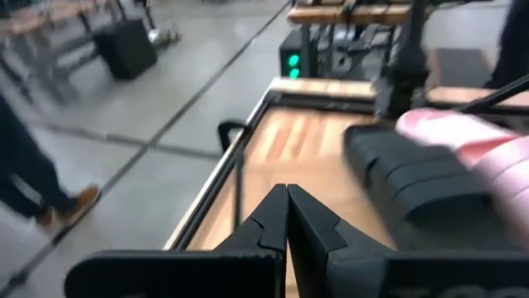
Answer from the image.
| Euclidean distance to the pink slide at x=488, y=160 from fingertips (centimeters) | 27.7 |
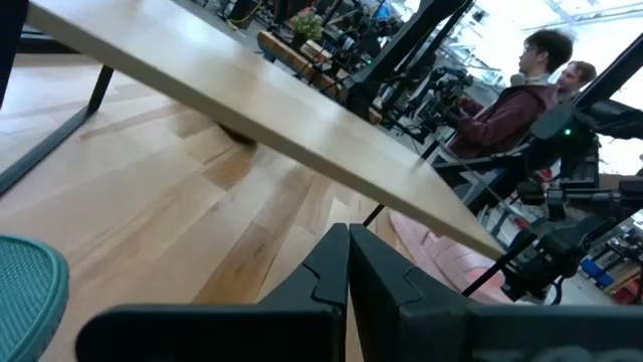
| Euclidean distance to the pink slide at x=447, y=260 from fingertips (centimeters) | 44.0 |
